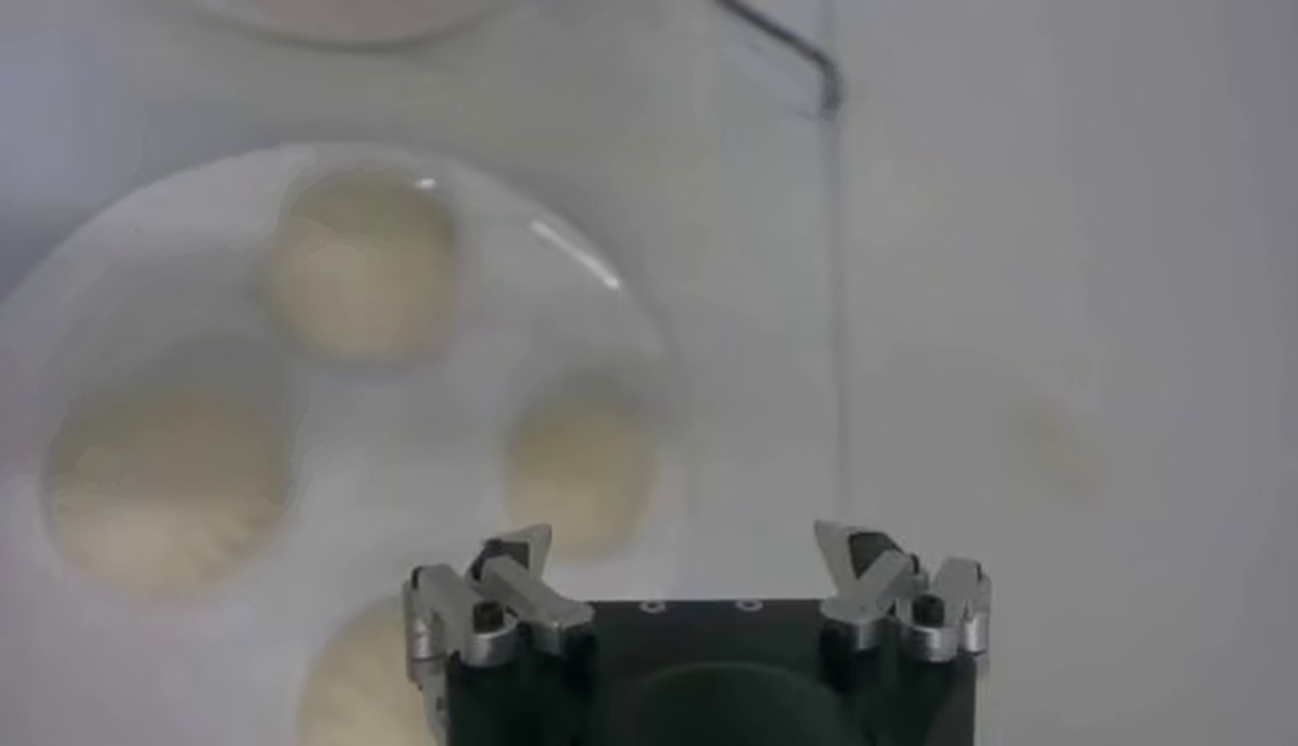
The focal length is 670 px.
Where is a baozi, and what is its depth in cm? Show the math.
Pixel: (366, 264)
Endpoints: (363, 169), (363, 359)
Size in pixels = 359 − 169 = 190 px
Real size ≈ 9.8 cm
Depth = focal length × real size ÷ size in pixels = 670 × 9.8 ÷ 190 = 34.6 cm
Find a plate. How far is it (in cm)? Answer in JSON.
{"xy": [589, 305], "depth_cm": 41.6}
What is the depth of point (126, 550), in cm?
27.1
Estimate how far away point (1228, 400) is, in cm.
40.6
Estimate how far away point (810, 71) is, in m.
0.49
